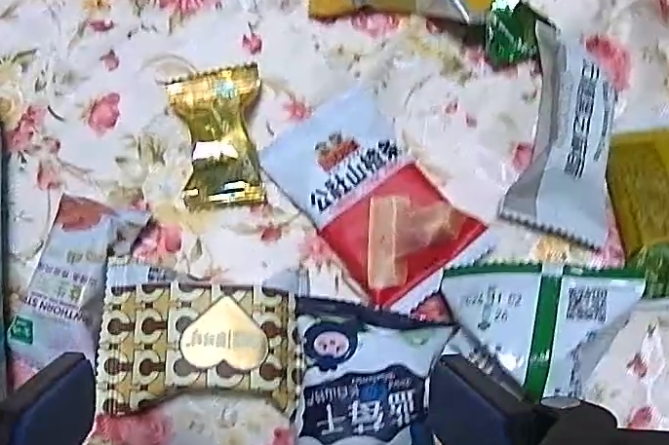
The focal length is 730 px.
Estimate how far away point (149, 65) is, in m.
0.272
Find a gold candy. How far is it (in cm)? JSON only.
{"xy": [217, 150], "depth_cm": 25.1}
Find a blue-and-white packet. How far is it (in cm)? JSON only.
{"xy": [369, 398], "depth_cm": 20.0}
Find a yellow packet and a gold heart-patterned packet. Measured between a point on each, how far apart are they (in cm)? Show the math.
Yellow packet: at (666, 194), depth ≈ 23.2 cm
Gold heart-patterned packet: at (198, 345), depth ≈ 21.4 cm
Difference in the image plane ≈ 16.9 cm
Depth difference = 23.2 - 21.4 = 1.8 cm
Distance = sqrt(difference in the image plane^2 + depth difference^2) = sqrt(16.9^2 + 1.8^2) = 17.0 cm
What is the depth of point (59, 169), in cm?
25.9
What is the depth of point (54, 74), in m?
0.273
